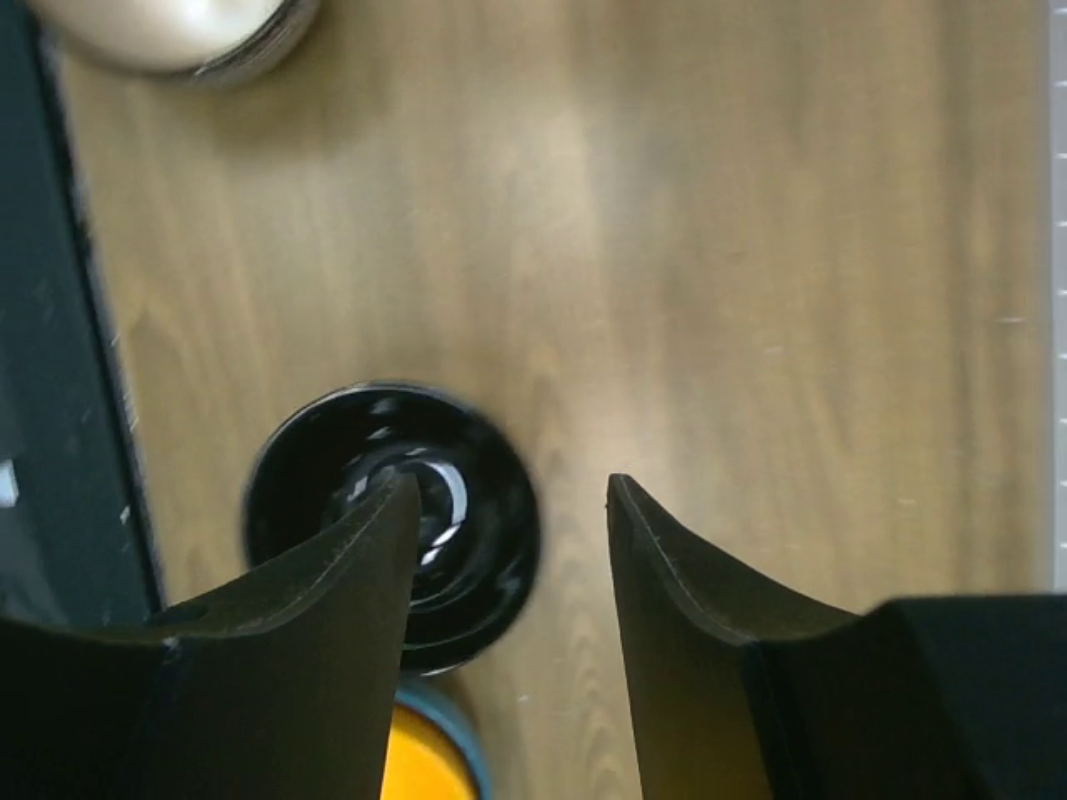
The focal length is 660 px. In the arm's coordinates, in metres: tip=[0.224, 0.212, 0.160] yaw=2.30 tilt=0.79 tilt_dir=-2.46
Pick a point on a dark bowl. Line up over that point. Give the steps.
Dark bowl: pixel (369, 432)
Going straight down, the gripper lands at: (509, 435)
Error right in the picture ≈ -0.058 m
Error up in the picture ≈ -0.002 m
Picture right, in the arm's axes = (cos(yaw), sin(yaw)) = (cos(2.30), sin(2.30)) = (-0.666, 0.746)
Picture up, in the arm's axes = (-sin(yaw), cos(yaw)) = (-0.746, -0.666)
Move = error right · picture right + error up · picture up = -0.058 · (-0.666, 0.746) + (-0.002) · (-0.746, -0.666) = (0.040, -0.042) m
Goal = tip + move = (0.224, 0.212) + (0.040, -0.042) = (0.264, 0.170) m
Distance to move = √(0.040² + (-0.042)²) = 0.058 m
Already lined up (within 0.02 m)? 0.058 ≥ 0.02, so no
